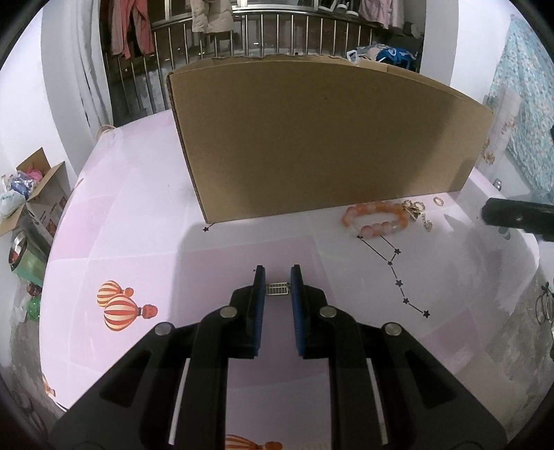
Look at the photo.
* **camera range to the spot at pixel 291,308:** 116 millimetres
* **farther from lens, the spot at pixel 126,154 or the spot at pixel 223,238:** The spot at pixel 126,154
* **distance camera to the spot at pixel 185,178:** 210 millimetres
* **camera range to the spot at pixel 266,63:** 80 millimetres
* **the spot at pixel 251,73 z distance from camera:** 84 millimetres
